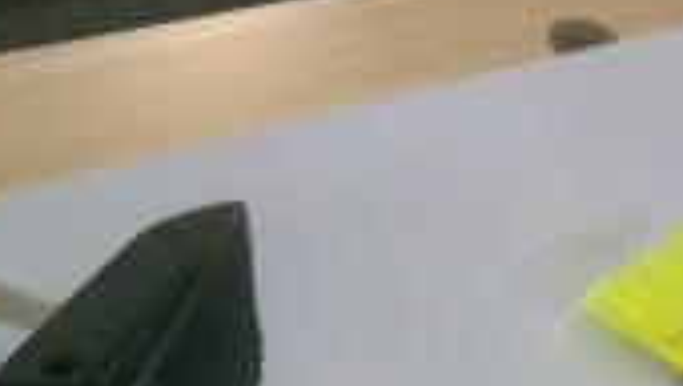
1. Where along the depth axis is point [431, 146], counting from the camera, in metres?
Relative to the camera, point [431, 146] sits at a depth of 0.439 m.
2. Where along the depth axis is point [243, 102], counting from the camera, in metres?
Relative to the camera, point [243, 102] sits at a depth of 0.472 m.
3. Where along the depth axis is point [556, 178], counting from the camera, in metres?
Relative to the camera, point [556, 178] sits at a depth of 0.437 m.
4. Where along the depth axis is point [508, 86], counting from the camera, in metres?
Relative to the camera, point [508, 86] sits at a depth of 0.472 m.
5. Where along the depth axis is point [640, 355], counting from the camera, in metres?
Relative to the camera, point [640, 355] sits at a depth of 0.379 m.
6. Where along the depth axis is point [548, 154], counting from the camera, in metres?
Relative to the camera, point [548, 154] sits at a depth of 0.446 m.
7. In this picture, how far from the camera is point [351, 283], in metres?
The estimated depth of point [351, 283] from the camera is 0.387 m.
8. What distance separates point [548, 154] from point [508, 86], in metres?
Straight-line distance, point [548, 154] to point [508, 86]: 0.049 m.
